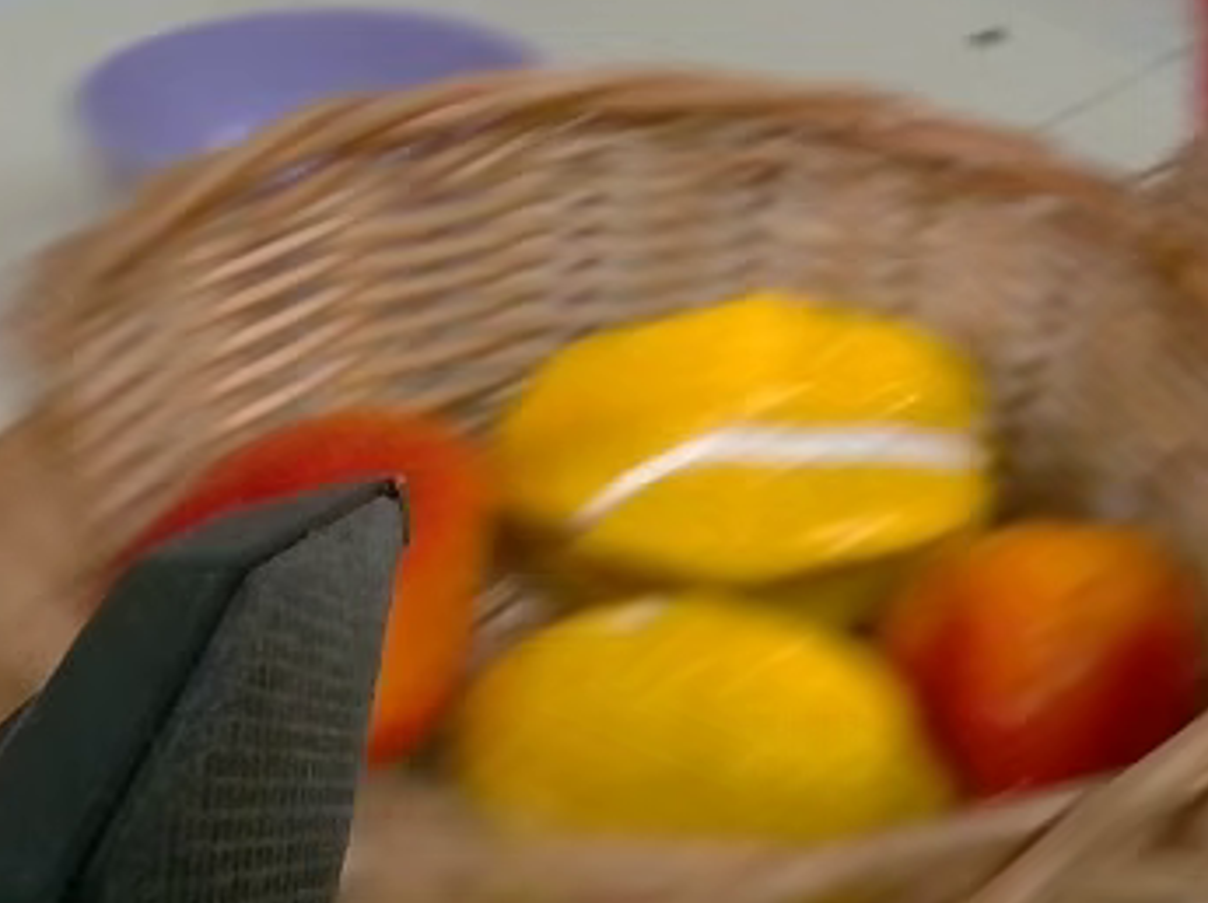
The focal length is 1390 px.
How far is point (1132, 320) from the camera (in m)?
0.244
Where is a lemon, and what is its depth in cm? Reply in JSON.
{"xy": [663, 715], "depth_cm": 20.2}
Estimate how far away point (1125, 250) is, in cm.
24.1
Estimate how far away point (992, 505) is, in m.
0.275
